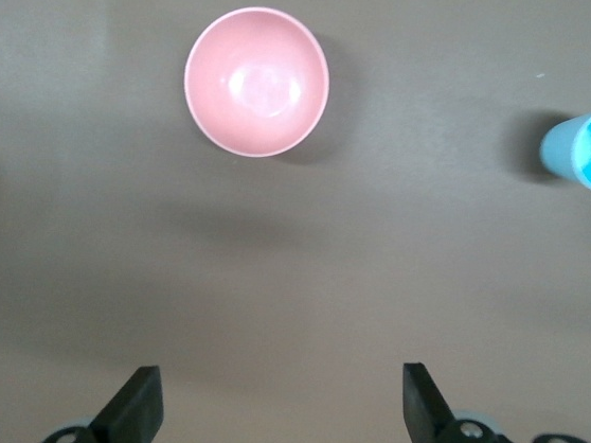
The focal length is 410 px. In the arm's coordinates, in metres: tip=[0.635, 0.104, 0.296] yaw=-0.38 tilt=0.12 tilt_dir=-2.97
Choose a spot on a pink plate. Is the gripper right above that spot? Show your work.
Pink plate: pixel (257, 74)
Going straight down, the gripper lands at: (325, 225)
Offset right in the image ~ -0.069 m
Offset up in the image ~ 0.163 m
Image right, in the arm's axes = (cos(yaw), sin(yaw)) = (cos(-0.38), sin(-0.38)) = (0.929, -0.371)
Image up, in the arm's axes = (-sin(yaw), cos(yaw)) = (0.371, 0.929)
Move = offset right * image right + offset up * image up = -0.069 * (0.929, -0.371) + 0.163 * (0.371, 0.929) = (-0.004, 0.177) m
Target = tip + move = (0.635, 0.104) + (-0.004, 0.177) = (0.631, 0.281) m
Length of the move = sqrt((-0.004)**2 + 0.177**2) = 0.177 m
Lined up (within 0.02 m)? 0.177 >= 0.02, so no
